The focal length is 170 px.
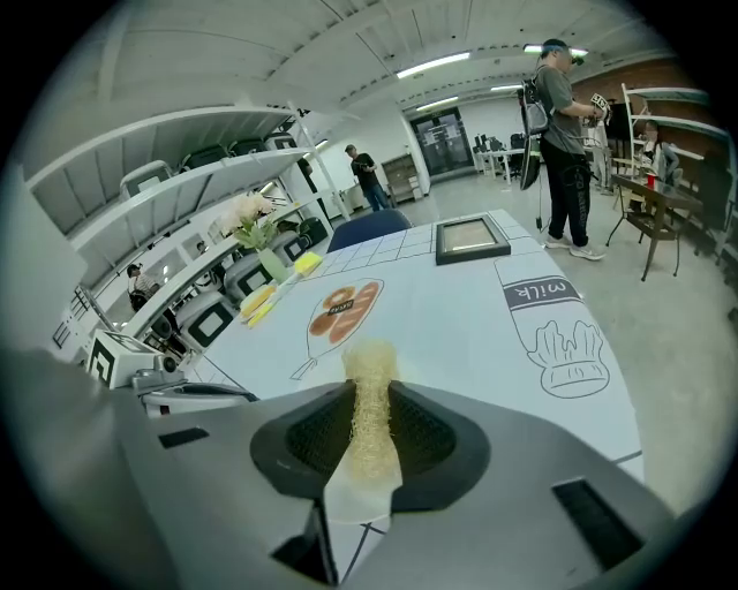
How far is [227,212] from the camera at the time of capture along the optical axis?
360mm

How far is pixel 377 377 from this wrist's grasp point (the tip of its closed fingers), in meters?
0.012

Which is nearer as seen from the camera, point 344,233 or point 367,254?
point 367,254

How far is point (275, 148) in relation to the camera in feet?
3.398

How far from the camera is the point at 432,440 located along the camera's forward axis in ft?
0.197

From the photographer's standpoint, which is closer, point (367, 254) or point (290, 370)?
point (290, 370)

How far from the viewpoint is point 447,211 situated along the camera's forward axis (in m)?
2.714

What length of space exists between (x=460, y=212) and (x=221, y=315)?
316.7 cm

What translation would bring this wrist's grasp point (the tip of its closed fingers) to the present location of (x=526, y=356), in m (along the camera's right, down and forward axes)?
(0.133, -0.004, 0.006)

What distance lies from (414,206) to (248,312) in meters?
4.080

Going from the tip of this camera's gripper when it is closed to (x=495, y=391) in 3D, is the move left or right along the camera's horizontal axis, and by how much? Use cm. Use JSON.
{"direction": "right", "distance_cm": 9.9}

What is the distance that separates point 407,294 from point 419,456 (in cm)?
19.3

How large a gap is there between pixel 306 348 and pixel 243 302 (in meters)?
0.357

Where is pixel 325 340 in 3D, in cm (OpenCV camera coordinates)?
(-6.6, 6.0, 23.4)

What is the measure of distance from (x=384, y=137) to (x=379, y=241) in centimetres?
491.3

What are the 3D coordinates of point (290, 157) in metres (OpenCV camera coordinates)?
(-0.683, -1.150, 1.120)

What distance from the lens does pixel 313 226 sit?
5.157ft

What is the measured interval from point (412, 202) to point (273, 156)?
12.693ft

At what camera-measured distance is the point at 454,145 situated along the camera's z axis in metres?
3.696

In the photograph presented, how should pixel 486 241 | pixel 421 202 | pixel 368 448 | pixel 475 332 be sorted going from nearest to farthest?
pixel 368 448 < pixel 475 332 < pixel 486 241 < pixel 421 202

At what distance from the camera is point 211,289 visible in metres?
0.750

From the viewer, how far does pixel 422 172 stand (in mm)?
3849

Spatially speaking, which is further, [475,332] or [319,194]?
[319,194]

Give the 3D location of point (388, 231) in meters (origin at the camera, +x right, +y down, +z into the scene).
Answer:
(0.043, -0.195, 0.492)

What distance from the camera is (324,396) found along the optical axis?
8.2 centimetres

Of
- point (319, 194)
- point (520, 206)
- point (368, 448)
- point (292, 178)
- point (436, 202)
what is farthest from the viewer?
point (436, 202)

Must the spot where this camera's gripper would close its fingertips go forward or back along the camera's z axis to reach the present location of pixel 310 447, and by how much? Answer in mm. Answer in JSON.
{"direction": "back", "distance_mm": 48}
